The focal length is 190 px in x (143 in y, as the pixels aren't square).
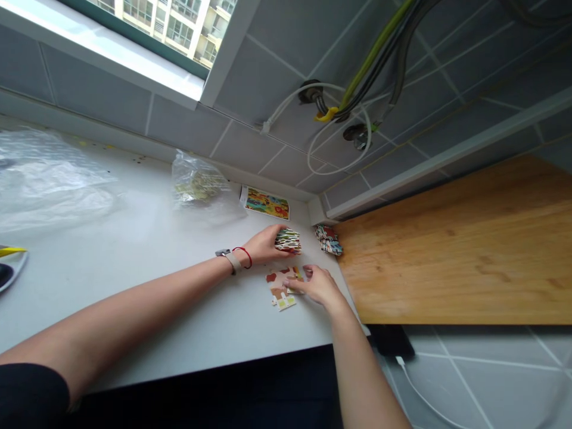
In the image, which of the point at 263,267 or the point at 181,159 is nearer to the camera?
the point at 181,159

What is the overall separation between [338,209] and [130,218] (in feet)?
1.822

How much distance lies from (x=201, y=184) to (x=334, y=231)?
46.7 cm

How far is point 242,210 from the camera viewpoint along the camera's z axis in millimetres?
509

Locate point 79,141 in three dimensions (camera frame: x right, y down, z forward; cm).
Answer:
(-43.7, -20.3, 34.5)

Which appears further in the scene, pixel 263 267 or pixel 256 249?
pixel 263 267

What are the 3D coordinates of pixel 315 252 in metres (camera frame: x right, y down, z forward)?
(0.088, 0.154, 0.591)

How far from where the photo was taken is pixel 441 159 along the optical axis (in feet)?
1.429

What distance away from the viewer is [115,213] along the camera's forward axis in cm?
31.4

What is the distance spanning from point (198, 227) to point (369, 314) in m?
0.514

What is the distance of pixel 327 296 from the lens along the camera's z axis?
0.364m

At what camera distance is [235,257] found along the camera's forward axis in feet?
1.132

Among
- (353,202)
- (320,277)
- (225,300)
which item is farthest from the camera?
(353,202)

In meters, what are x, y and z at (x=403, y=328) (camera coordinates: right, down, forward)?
(0.281, 0.362, 0.489)

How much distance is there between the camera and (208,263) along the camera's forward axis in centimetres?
31.6

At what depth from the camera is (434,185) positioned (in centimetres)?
52.7

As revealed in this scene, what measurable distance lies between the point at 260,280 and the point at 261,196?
323 millimetres

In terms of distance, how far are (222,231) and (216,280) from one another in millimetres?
162

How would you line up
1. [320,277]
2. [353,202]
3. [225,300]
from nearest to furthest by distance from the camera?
[225,300]
[320,277]
[353,202]

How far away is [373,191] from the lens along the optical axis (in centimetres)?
54.8

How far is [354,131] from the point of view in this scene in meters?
0.454

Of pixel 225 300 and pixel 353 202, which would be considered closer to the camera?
pixel 225 300

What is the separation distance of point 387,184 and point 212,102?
1.599 ft
